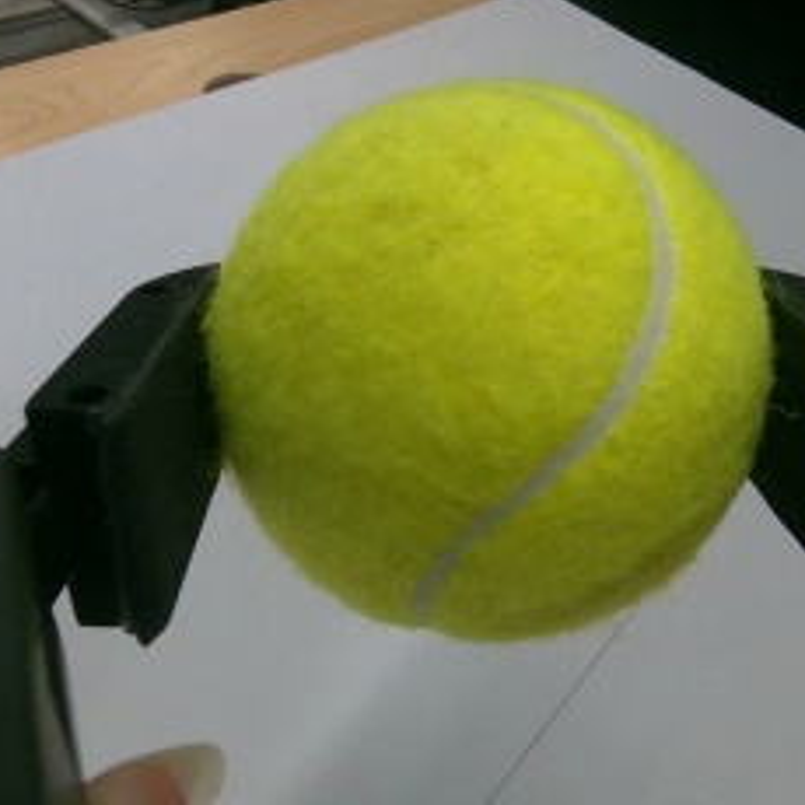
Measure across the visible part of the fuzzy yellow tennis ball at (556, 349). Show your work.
True size ≈ 6.5 cm
Opposite edges: (217, 404), (763, 317)
Size in pixels = √((763 - 217)² + (404 - 317)²) = 553 px
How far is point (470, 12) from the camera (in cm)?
50.1
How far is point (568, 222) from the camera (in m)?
0.08
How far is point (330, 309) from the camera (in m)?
0.08
